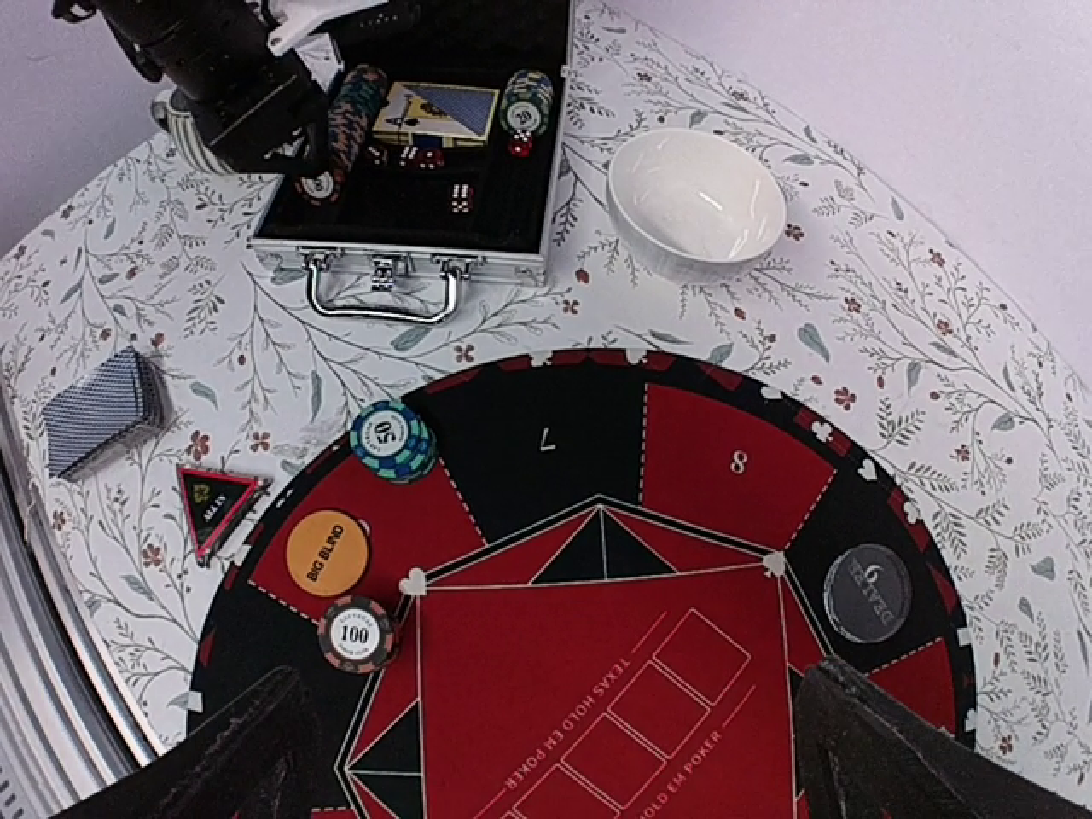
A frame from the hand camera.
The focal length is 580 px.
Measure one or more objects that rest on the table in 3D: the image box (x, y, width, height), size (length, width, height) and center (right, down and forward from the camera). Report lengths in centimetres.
1. white bowl: [607, 128, 180, 155], [11.9, 11.5, 6.5], [9.5, -12.5, 36.6] cm

